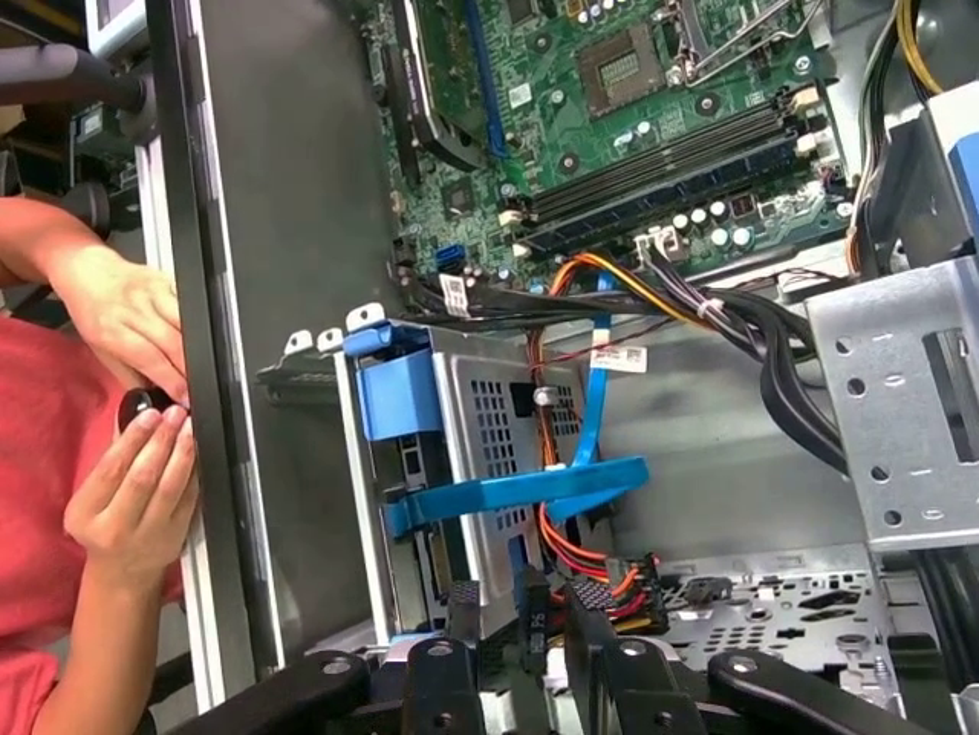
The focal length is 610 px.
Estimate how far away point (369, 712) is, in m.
0.100
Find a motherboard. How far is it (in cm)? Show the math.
Position in the image: (559, 129)
Edge pixels: (387, 146), (835, 146)
Size in the image = 835 − 387 = 448 px
Real size ≈ 26.3 cm
Distance from the camera = focal length × real size ÷ size in the image = 610 × 26.3 ÷ 448 = 35.8 cm
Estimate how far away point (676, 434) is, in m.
0.322
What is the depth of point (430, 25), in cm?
31.6
